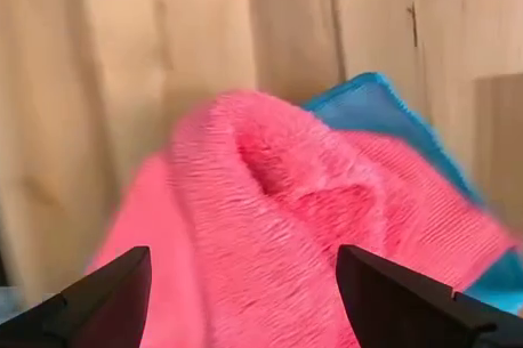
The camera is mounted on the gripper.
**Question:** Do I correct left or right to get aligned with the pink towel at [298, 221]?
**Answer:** Confirmed: right.

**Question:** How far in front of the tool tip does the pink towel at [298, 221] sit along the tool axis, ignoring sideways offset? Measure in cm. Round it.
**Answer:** 4 cm more.

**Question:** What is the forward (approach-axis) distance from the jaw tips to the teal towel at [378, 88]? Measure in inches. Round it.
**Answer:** That'd be 3 in.

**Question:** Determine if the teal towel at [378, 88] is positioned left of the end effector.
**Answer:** Nope.

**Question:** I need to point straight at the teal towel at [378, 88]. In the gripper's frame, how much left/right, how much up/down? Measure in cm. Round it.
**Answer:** Move the gripper 7 cm right and 4 cm up.

